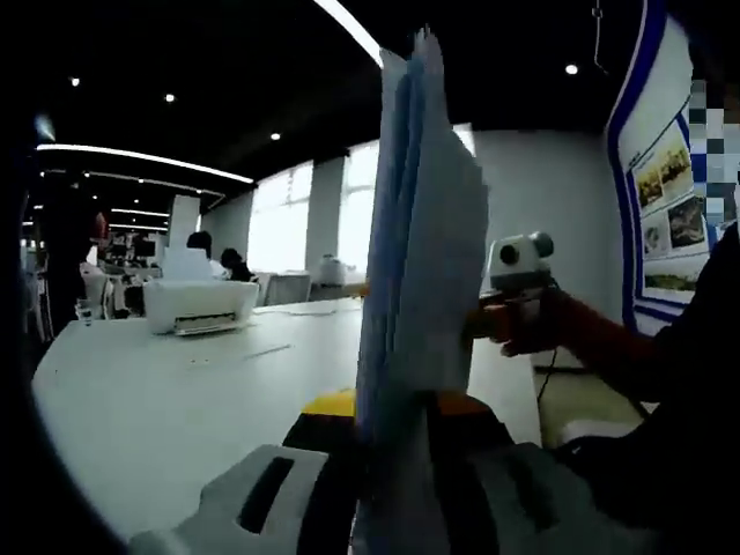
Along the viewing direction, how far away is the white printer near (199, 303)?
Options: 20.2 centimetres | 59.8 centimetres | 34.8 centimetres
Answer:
59.8 centimetres
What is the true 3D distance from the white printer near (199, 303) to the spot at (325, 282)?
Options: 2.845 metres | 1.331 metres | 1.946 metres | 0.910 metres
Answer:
1.946 metres
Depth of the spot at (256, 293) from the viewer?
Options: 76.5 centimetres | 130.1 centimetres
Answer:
76.5 centimetres
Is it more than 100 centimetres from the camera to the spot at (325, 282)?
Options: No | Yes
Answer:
Yes
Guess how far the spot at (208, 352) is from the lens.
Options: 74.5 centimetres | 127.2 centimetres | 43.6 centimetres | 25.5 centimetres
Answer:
43.6 centimetres
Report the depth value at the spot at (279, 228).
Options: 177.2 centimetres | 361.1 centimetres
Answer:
361.1 centimetres
